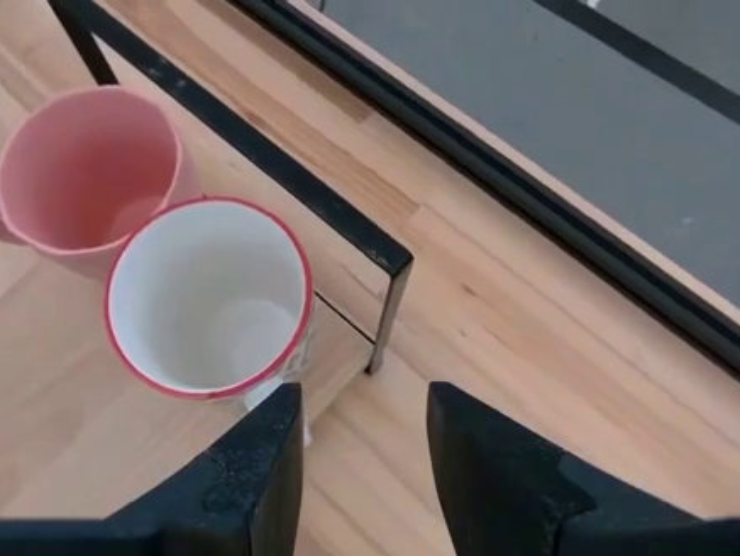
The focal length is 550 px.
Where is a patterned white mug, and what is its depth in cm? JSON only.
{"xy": [209, 290], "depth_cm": 25.9}
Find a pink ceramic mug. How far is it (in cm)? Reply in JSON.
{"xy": [95, 168], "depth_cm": 28.7}
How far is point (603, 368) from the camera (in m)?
0.351
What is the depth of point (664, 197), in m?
1.300
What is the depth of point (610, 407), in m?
0.343
